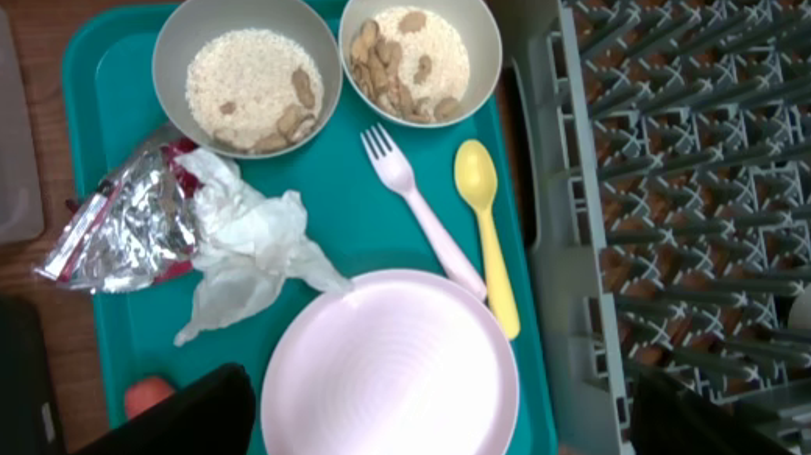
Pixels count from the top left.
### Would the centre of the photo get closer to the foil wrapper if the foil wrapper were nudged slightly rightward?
yes

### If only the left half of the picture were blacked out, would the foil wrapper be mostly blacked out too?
yes

